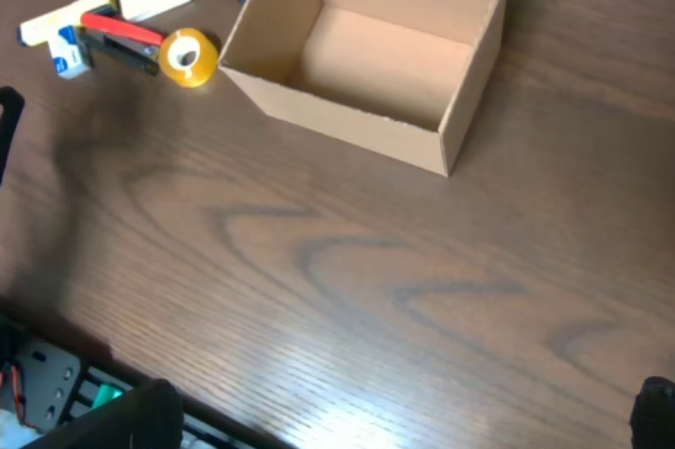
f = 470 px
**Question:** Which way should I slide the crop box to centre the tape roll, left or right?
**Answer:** left

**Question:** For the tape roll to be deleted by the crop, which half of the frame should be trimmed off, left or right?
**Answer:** left

